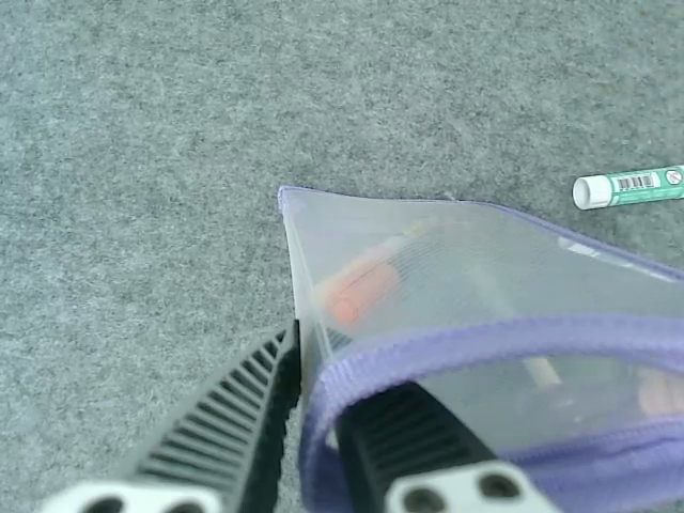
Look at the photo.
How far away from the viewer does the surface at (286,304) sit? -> 28.2 cm
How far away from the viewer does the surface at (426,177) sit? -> 30.5 cm
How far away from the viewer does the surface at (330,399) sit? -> 9.8 cm
